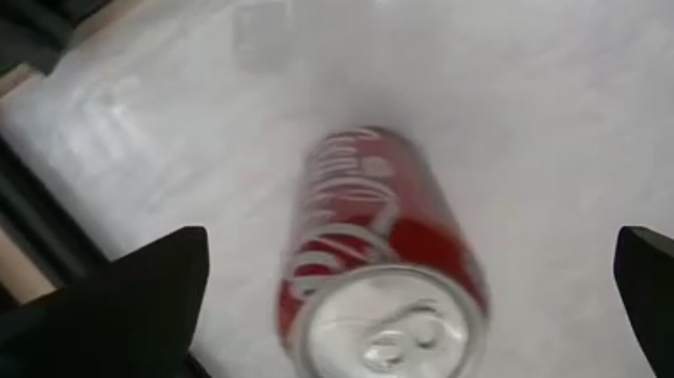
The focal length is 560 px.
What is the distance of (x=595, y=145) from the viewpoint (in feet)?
0.875

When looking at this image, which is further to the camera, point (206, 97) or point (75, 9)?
point (206, 97)

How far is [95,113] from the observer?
0.845 feet

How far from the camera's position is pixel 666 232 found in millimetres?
285

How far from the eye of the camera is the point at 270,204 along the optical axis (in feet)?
0.905

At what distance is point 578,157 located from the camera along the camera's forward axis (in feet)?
0.882

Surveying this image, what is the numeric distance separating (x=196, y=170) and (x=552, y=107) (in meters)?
0.171

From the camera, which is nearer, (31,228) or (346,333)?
(346,333)

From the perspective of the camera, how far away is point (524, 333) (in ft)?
1.006

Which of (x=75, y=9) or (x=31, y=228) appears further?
(x=31, y=228)

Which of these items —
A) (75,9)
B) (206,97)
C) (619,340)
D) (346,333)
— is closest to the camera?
(346,333)

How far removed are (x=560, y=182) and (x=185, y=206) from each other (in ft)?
0.606

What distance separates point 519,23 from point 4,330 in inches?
9.16

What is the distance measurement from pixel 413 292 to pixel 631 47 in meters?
0.177

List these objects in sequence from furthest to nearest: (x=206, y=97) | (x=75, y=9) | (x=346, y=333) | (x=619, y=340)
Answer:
1. (x=619, y=340)
2. (x=206, y=97)
3. (x=75, y=9)
4. (x=346, y=333)

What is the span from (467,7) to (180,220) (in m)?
0.169

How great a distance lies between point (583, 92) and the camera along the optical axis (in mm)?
256

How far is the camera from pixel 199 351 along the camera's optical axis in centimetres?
30.8

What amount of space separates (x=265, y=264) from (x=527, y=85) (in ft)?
0.511

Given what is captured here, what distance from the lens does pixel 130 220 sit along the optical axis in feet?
0.912

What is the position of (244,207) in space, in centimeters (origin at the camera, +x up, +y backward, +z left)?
(-0.9, -27.6, 4.5)

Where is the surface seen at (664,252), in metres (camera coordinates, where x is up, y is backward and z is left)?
(-0.010, -0.090, -0.053)

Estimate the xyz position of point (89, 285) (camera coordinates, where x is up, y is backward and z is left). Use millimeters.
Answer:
(-14, -81, 35)
